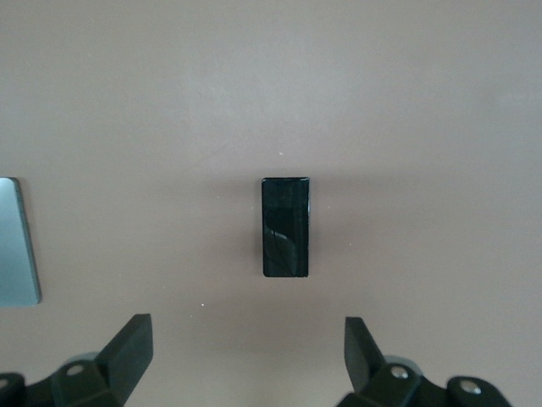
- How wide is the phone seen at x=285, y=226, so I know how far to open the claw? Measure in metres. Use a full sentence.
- The estimated width of the phone seen at x=285, y=226 is 0.070 m.
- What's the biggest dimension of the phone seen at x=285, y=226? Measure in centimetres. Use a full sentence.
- The estimated length of the phone seen at x=285, y=226 is 15.8 cm.
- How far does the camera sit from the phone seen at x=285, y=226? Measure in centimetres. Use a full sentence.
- The camera is separated from the phone seen at x=285, y=226 by 50.3 cm.
